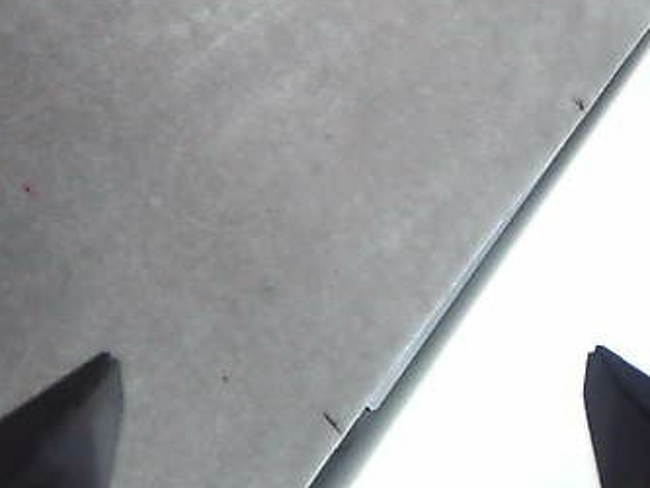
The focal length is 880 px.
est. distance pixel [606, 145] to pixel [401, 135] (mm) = 127
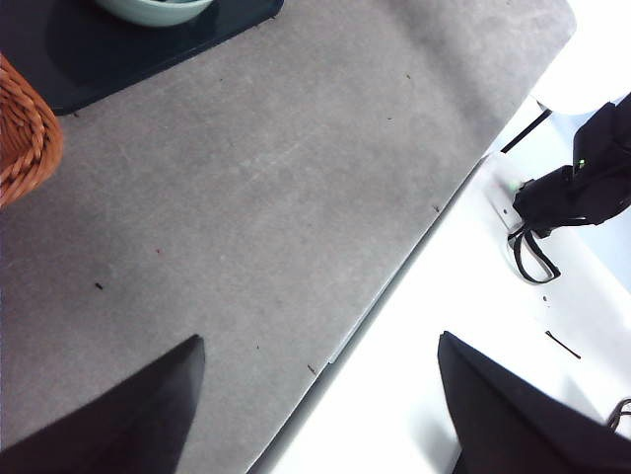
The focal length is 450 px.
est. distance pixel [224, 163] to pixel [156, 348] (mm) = 150
